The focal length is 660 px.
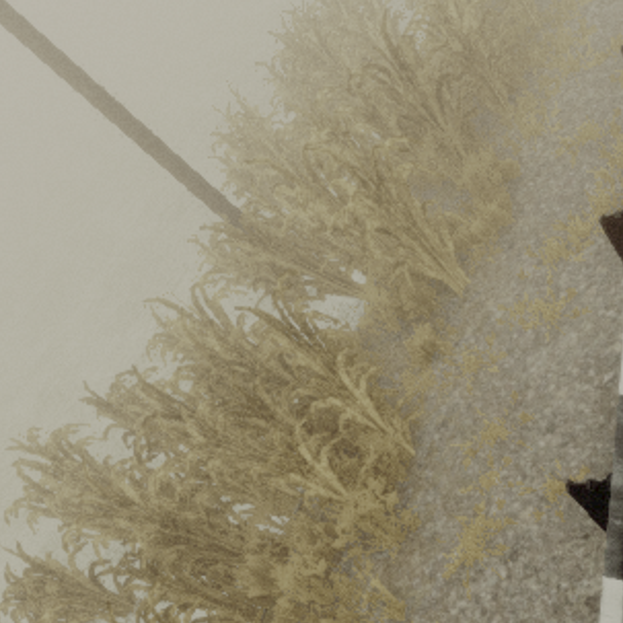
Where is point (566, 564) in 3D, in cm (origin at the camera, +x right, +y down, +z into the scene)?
(165, 164, 404)

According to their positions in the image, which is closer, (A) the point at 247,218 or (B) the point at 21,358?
(A) the point at 247,218

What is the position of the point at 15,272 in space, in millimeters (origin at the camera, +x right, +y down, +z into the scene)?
(-11411, -1409, 26638)

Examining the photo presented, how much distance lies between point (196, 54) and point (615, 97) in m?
25.2

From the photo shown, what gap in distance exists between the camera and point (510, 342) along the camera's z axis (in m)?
5.60

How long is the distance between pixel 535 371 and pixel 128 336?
9.80 metres

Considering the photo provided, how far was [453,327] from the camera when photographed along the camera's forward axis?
6.12 meters

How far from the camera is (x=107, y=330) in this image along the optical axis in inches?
570

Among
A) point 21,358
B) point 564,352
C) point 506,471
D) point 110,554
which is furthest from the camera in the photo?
point 21,358

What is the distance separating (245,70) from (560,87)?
14.4 m

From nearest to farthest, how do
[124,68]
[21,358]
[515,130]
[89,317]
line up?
[515,130]
[89,317]
[21,358]
[124,68]

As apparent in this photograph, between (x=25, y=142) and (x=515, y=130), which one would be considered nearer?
(x=515, y=130)

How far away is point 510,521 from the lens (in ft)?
14.6

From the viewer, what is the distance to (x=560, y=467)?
14.7ft

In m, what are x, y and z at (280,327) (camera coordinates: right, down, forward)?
(-0.23, 0.15, 5.31)

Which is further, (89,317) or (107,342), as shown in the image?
(89,317)

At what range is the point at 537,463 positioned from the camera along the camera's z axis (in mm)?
4652

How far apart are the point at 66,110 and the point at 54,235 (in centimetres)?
3343

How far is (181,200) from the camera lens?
16556 millimetres

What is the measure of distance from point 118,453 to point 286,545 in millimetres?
5688

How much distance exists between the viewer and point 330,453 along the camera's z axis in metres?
5.79
